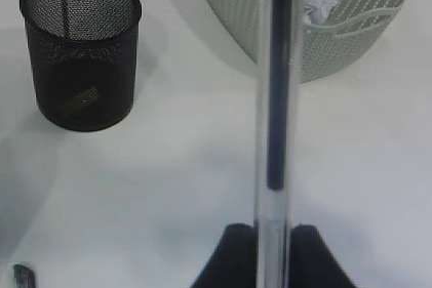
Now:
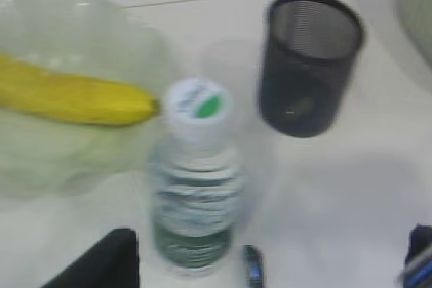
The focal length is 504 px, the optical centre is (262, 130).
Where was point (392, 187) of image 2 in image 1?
[195, 171]
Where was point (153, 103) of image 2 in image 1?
out of view
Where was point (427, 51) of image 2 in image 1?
[231, 26]
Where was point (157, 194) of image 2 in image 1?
out of view
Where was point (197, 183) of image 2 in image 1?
out of view
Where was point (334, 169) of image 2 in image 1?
[128, 162]
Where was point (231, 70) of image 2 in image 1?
[3, 64]
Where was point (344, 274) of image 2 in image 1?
[138, 276]
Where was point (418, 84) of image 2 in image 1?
[224, 61]
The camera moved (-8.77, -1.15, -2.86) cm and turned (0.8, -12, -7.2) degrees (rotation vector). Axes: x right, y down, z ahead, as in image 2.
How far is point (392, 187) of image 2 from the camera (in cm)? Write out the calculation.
Same point in image 1: (195, 171)
Lens distortion: small
Corrected for the turn = (195, 171) rotated by (-0.8, 12, 7.2) degrees = (296, 176)
Disparity in x = 296 - 392 = -96 px
Pixels from centre = 296 - 262 = 34 px
Depth = (focal length · move right - pixels from centre · move ahead) / disparity = (504 · (-8.77) - 34 · (-2.86)) / (-96) = (-4420.08 - (-97.24)) / (-96) = -4322.84 / (-96) = 45.0 cm
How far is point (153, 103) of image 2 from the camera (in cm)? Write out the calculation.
Same point in image 1: out of view, so can't triangulate
Estimated depth ≈ 41.5 cm
